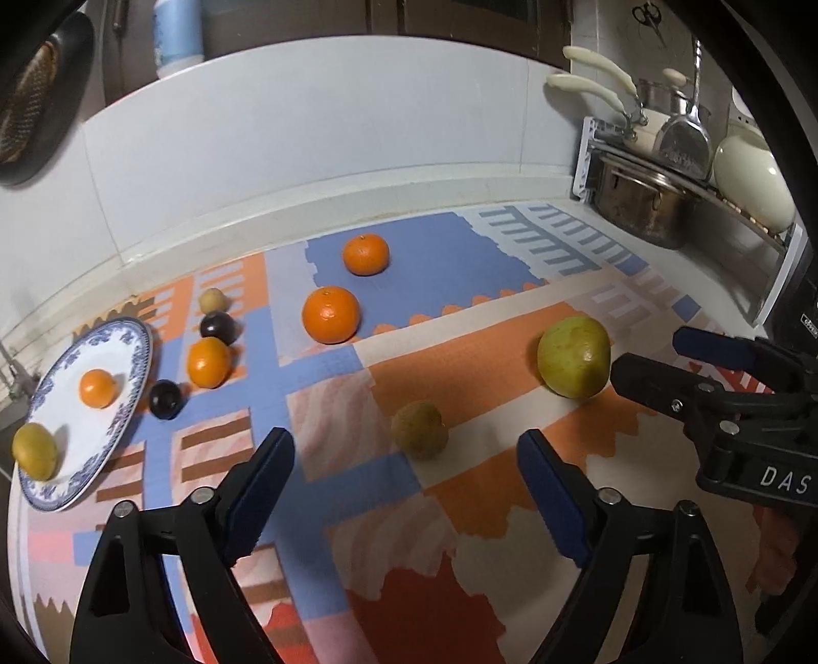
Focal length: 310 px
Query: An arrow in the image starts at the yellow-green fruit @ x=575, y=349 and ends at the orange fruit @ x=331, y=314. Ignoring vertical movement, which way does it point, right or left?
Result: left
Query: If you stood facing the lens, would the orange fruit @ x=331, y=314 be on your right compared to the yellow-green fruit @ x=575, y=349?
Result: yes
